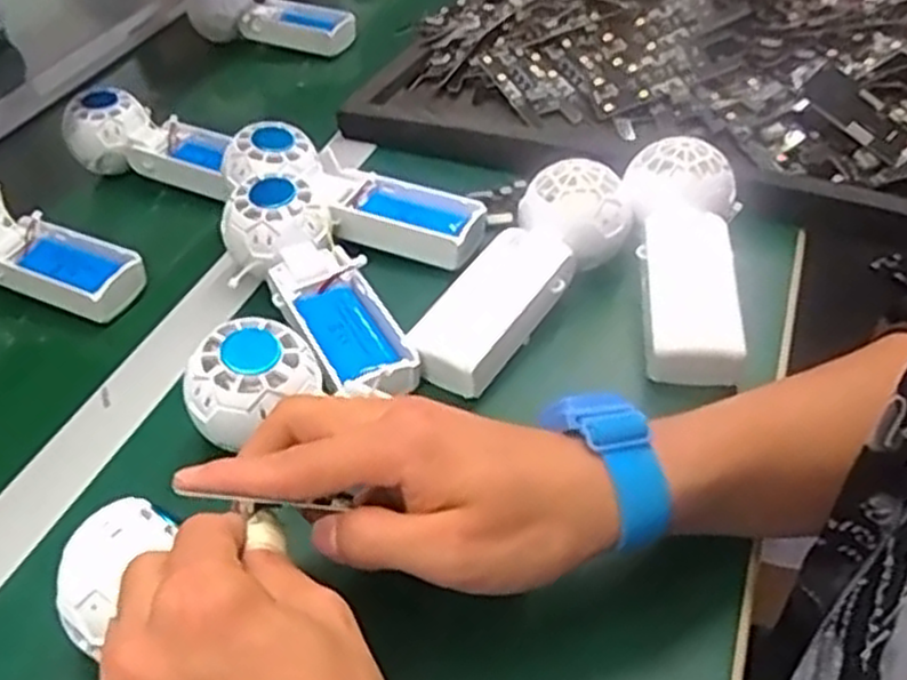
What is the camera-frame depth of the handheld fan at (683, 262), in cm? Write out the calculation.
Edge pixels: (675, 137), (692, 386)
Actual size across the line of sight: about 13.7 cm
Size in pixels = sqrt((692 - 675)^2 + (386 - 137)^2) = 250 px
Focal length: about 880 px
Distance = focal length * actual size / size in pixels = 880 * 13.7 / 250 = 48.2 cm
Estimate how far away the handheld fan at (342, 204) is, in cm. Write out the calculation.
Edge pixels: (227, 202), (485, 206)
Actual size across the line of sight: about 16.3 cm
Size in pixels = sqrt((485 - 227)^2 + (206 - 202)^2) = 258 px
Distance = focal length * actual size / size in pixels = 880 * 16.3 / 258 = 55.6 cm
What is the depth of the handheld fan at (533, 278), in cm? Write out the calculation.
Edge pixels: (618, 175), (424, 378)
Actual size across the line of sight: about 15.7 cm
Size in pixels = sqrt((618 - 424)^2 + (378 - 175)^2) = 281 px
Distance = focal length * actual size / size in pixels = 880 * 15.7 / 281 = 49.2 cm
